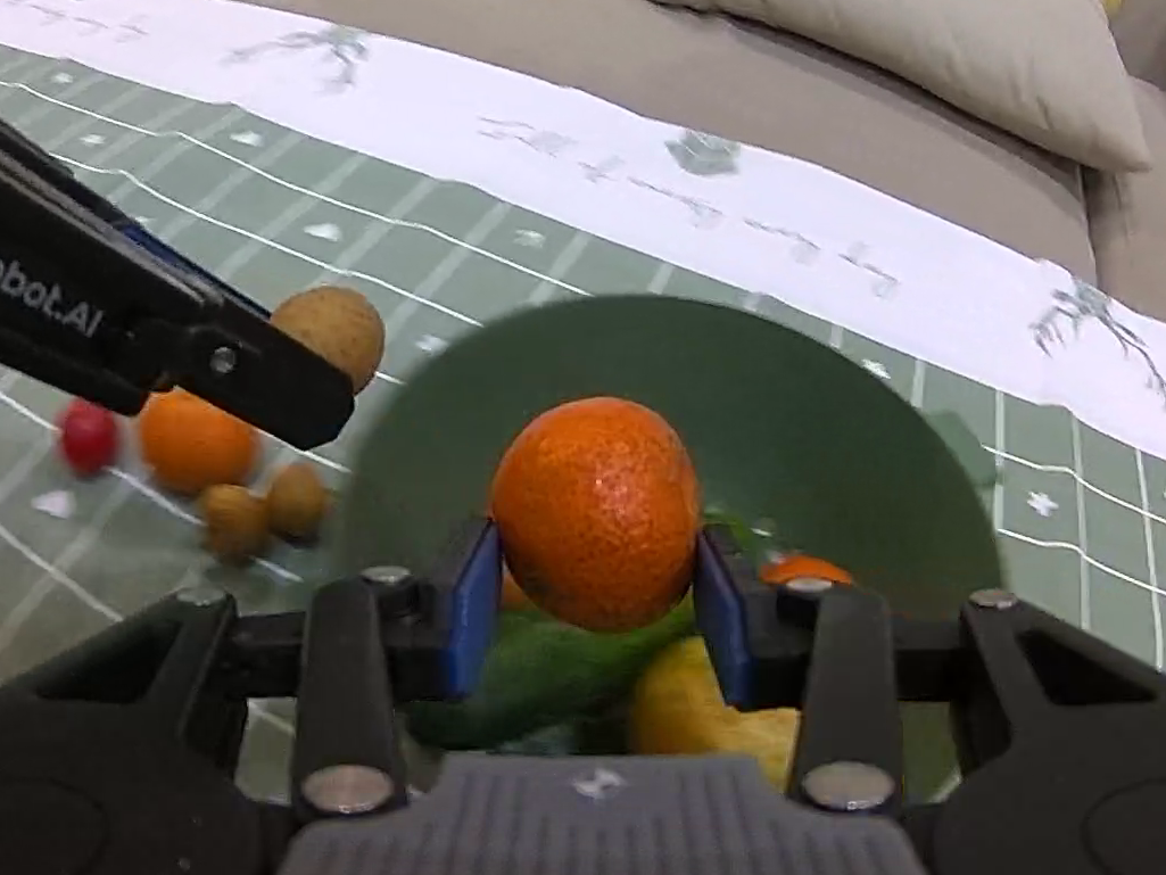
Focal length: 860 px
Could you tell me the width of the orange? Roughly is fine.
~4 cm
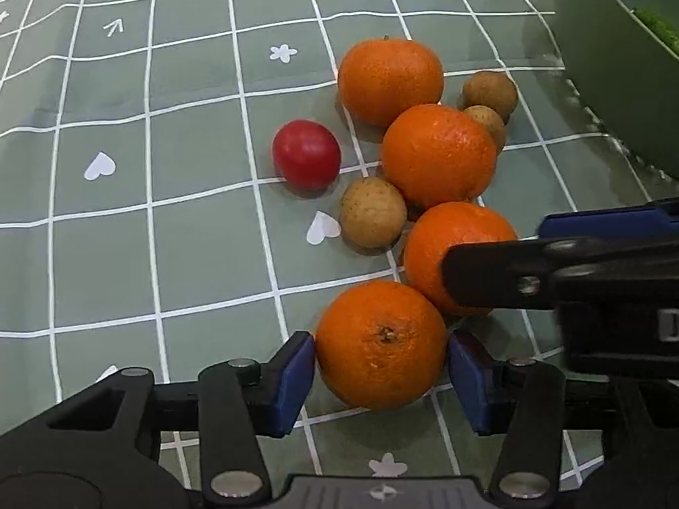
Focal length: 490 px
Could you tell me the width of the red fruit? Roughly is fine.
~3 cm
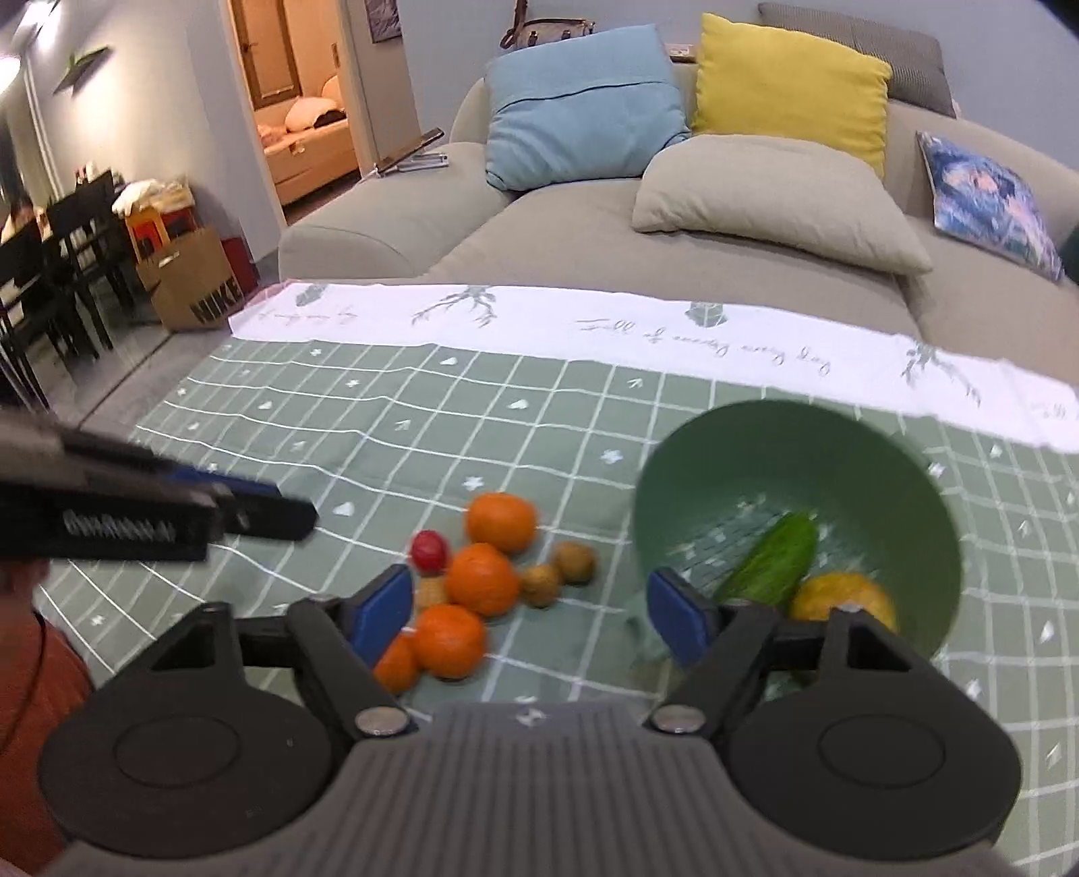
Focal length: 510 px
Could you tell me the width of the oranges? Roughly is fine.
~4 cm
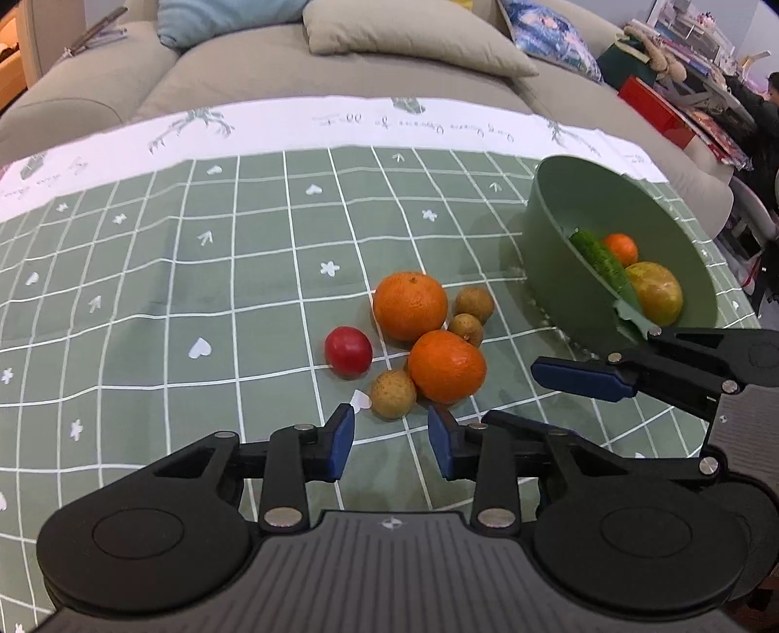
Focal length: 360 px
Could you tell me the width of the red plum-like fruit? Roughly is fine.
~3 cm
